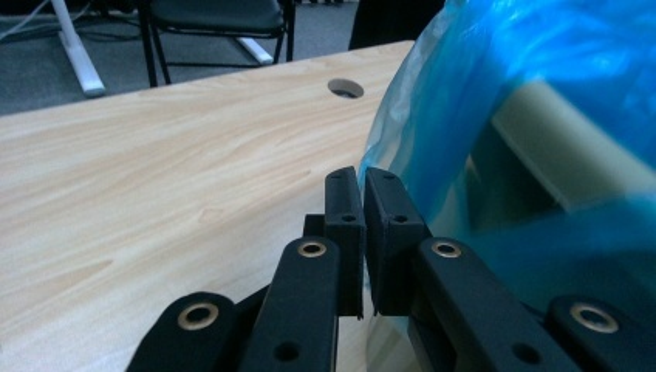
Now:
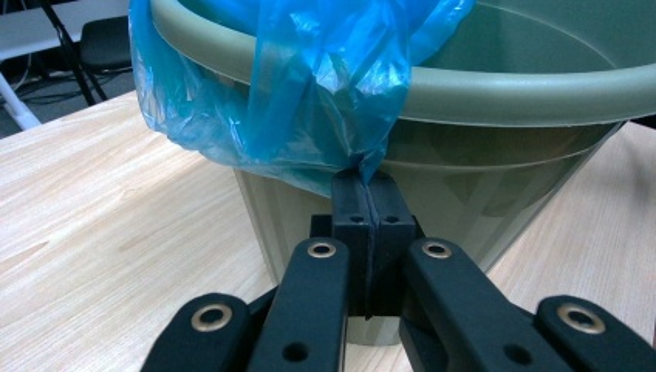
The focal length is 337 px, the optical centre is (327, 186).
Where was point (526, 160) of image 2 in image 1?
out of view
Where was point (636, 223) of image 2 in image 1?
out of view
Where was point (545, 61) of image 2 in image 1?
out of view
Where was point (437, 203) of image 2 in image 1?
out of view
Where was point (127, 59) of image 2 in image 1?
[201, 23]
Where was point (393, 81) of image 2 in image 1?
out of view
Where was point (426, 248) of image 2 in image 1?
on the gripper
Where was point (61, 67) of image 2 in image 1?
[122, 7]
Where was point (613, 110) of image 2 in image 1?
out of view
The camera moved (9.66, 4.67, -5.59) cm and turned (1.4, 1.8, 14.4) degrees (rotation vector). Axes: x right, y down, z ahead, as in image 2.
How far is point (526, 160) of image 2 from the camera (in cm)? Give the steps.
Same point in image 1: out of view, so can't triangulate
Depth: about 9.5 cm
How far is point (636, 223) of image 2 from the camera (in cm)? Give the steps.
Same point in image 1: out of view, so can't triangulate
Depth: about 30.7 cm
